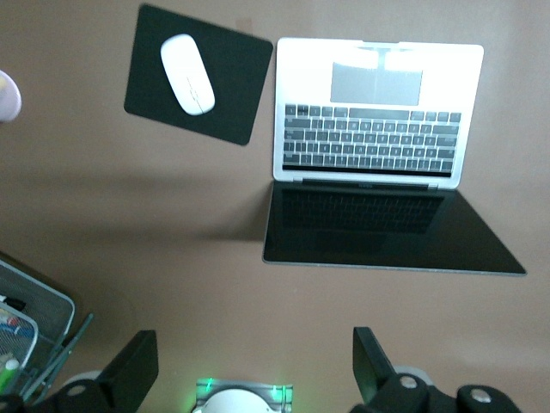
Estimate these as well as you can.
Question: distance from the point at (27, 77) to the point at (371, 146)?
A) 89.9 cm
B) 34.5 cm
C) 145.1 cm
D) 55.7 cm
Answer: D)

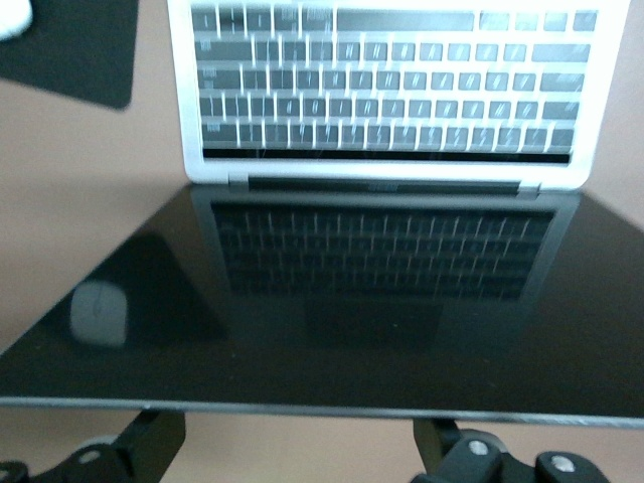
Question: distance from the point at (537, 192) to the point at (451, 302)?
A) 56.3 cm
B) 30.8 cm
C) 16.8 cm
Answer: C)

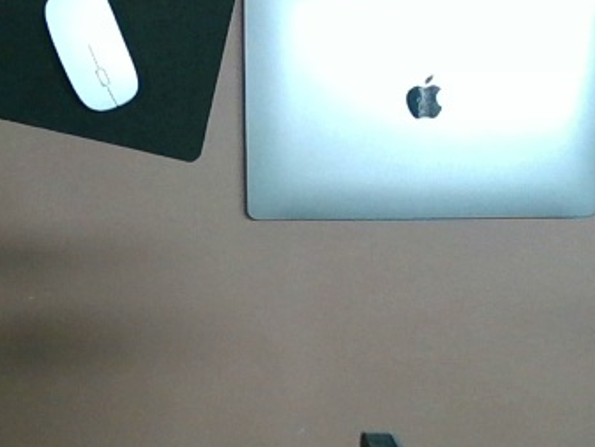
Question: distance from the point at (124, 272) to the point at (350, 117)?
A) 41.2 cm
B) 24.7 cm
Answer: B)

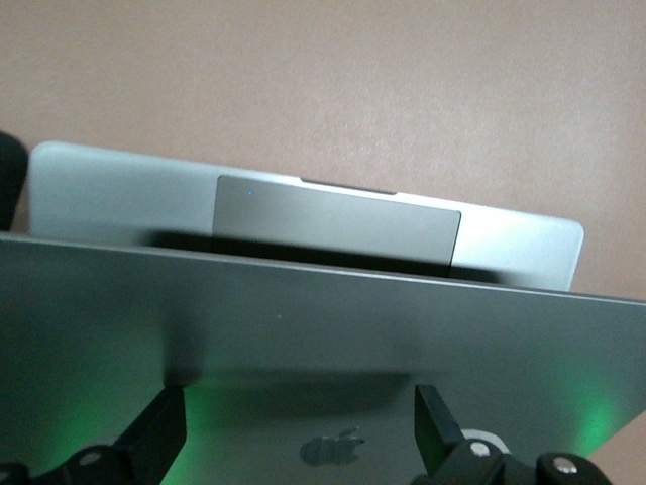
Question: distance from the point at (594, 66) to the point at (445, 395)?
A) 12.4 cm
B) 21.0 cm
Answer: B)

